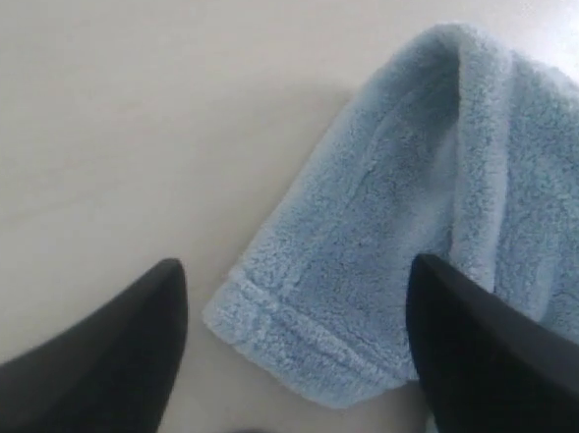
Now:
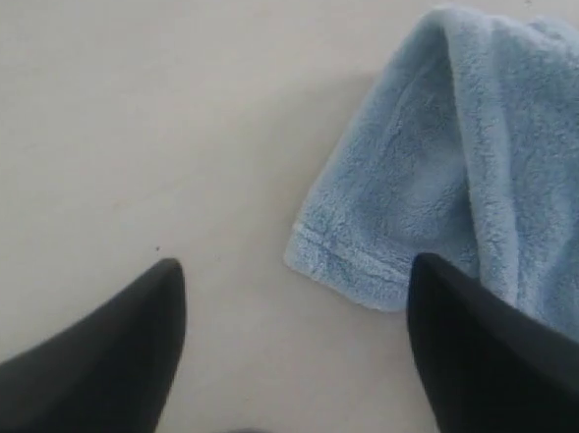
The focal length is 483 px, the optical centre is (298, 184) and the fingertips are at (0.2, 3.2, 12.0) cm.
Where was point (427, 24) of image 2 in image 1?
[431, 39]
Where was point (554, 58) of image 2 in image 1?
[574, 108]
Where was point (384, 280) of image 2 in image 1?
[338, 362]
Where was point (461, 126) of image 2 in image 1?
[460, 166]
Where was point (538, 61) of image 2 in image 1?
[556, 107]
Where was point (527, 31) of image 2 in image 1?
[546, 70]
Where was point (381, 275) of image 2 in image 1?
[335, 355]
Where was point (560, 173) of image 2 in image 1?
[553, 243]
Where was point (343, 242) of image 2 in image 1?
[294, 306]
